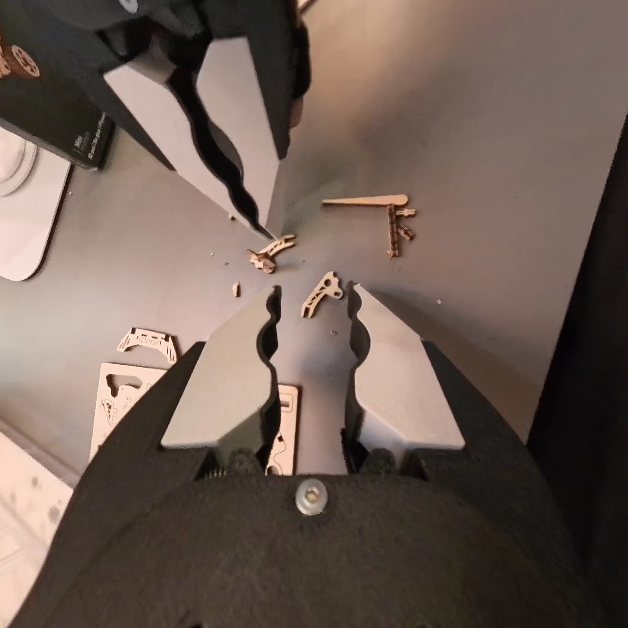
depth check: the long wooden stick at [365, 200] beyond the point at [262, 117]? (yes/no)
Yes

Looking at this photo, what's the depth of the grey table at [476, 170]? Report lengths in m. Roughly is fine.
0.15 meters

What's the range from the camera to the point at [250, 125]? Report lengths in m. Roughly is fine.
0.11 meters

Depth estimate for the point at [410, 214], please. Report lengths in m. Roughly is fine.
0.16 meters

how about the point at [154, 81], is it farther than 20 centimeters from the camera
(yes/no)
No

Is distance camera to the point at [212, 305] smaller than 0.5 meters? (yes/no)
Yes

